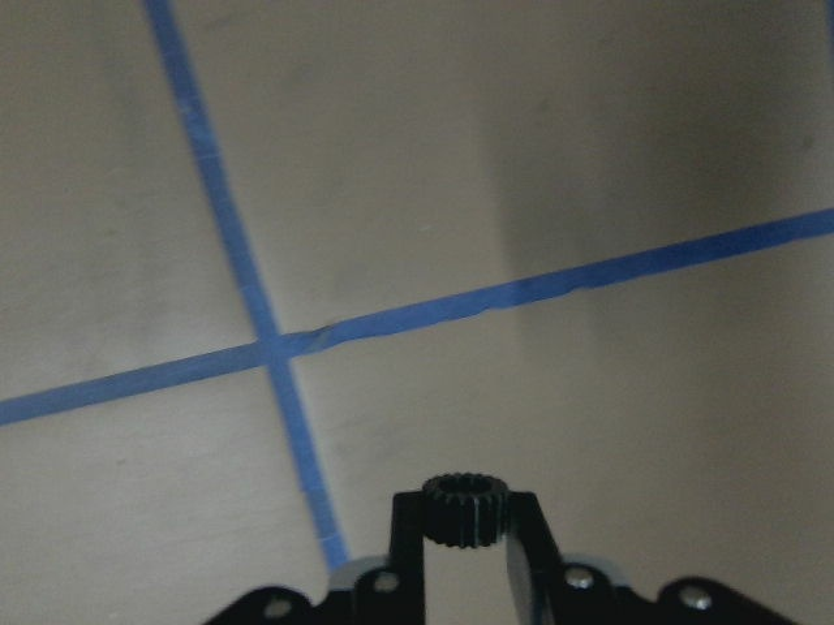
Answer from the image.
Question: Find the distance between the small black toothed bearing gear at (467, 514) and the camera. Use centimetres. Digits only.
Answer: 14.7

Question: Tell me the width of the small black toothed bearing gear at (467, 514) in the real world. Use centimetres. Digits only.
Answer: 2.0

